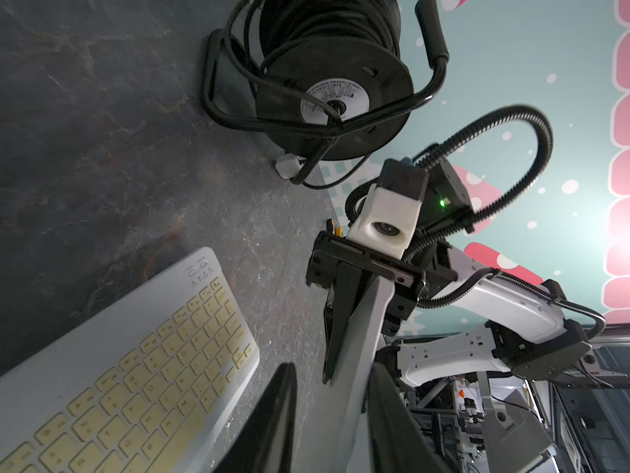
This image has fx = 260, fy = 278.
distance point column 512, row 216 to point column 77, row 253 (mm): 806
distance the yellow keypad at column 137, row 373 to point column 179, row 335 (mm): 42
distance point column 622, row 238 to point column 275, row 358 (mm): 813
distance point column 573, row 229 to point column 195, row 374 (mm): 824
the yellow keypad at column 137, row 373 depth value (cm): 22
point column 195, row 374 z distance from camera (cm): 26
